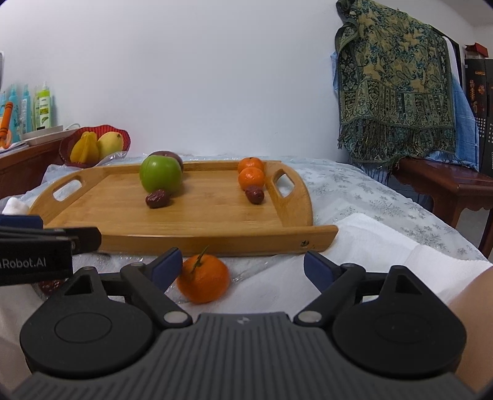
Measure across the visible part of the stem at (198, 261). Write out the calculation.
True size ≈ 2.2 cm
Edges: (193, 272), (207, 245)
Size in the image = √((207 - 193)² + (272 - 245)²) = 30 px
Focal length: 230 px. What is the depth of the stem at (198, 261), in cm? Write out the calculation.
Depth = focal length × true size / size in the image = 230 × 2.2 / 30 = 16.9 cm
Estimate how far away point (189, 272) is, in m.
0.150
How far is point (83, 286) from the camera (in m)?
0.070
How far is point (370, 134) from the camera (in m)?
0.622
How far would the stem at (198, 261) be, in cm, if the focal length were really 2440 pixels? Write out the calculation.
Depth = focal length × true size / size in the image = 2440 × 2.2 / 30 = 178.9 cm
